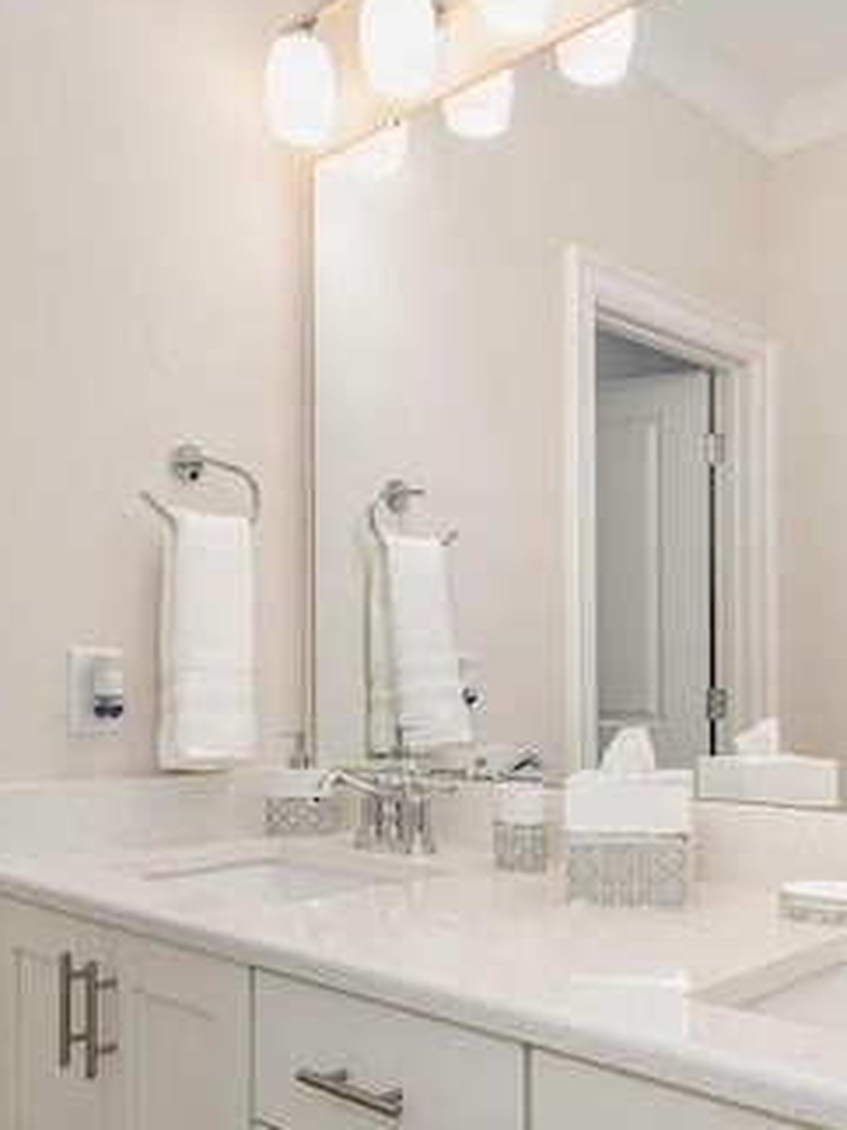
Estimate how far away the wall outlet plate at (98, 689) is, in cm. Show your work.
Edges: (98, 647), (98, 732)
True size ≈ 12.2 cm
Apparent size = 732 - 647 = 85 px
Focal length ≈ 1160 px
Distance from the camera = focal length * true size / apparent size = 1160 * 12.2 / 85 = 166.5 cm
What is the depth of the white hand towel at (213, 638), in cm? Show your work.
Edges: (208, 512), (207, 770)
True size ≈ 38.0 cm
Apparent size = sqrt((208 - 207)^2 + (770 - 512)^2) = 258 px
Distance from the camera = focal length * true size / apparent size = 1160 * 38.0 / 258 = 170.9 cm
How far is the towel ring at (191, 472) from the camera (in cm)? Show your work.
Edges: (141, 493), (261, 510)
True size ≈ 18.7 cm
Apparent size = sqrt((261 - 141)^2 + (510 - 493)^2) = 121 px
Distance from the camera = focal length * true size / apparent size = 1160 * 18.7 / 121 = 179.3 cm
